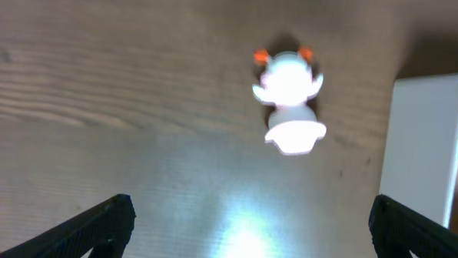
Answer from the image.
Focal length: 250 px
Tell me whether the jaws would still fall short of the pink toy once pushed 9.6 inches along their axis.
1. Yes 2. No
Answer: 2.
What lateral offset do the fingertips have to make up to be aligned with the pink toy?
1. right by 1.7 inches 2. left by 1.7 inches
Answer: 1.
